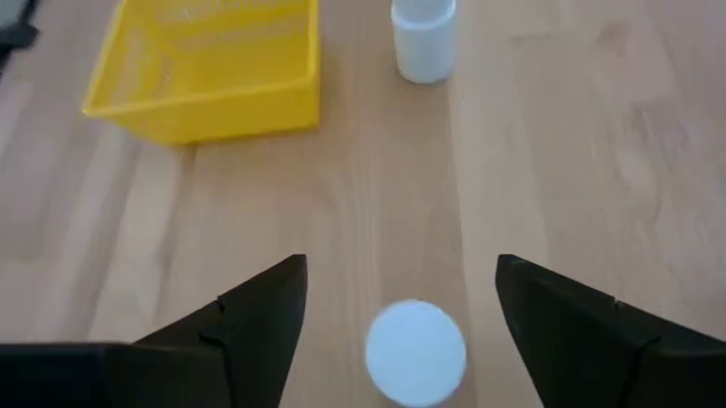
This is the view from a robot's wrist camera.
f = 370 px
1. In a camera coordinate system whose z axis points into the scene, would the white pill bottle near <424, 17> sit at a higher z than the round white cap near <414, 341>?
yes
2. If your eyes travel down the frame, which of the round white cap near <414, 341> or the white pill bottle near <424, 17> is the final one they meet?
the round white cap
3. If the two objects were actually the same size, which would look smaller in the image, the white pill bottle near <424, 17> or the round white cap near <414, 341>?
the white pill bottle
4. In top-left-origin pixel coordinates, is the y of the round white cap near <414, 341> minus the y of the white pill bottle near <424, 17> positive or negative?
positive
